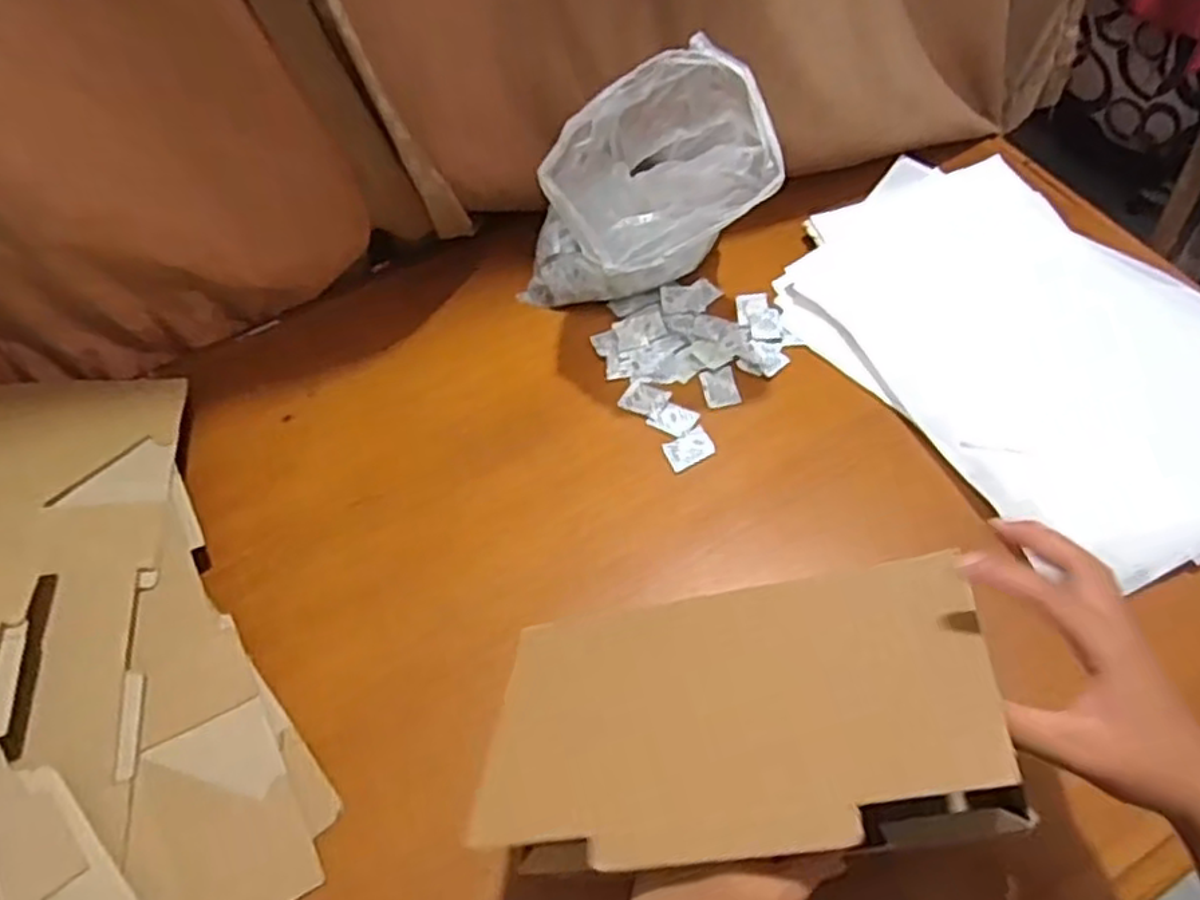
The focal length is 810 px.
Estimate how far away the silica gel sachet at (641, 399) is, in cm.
71.8
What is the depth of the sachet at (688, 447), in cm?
69.0
